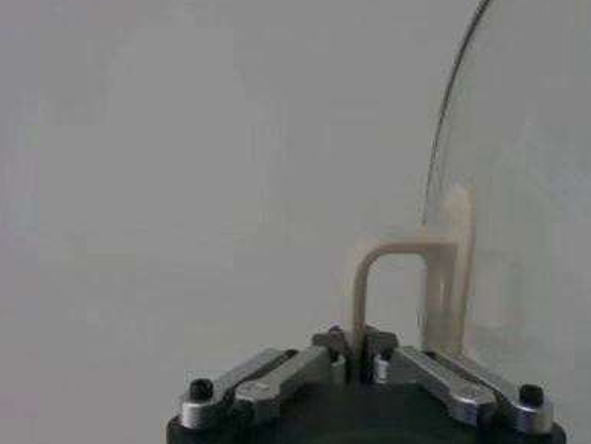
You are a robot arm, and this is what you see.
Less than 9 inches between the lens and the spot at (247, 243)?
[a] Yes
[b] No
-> [b] No
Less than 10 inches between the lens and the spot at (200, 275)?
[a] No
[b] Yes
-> [a] No
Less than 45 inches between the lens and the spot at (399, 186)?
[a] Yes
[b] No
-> [a] Yes
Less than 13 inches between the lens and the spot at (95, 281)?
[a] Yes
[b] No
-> [b] No
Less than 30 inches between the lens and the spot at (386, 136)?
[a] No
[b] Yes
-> [b] Yes
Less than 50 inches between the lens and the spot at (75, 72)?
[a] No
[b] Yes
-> [b] Yes
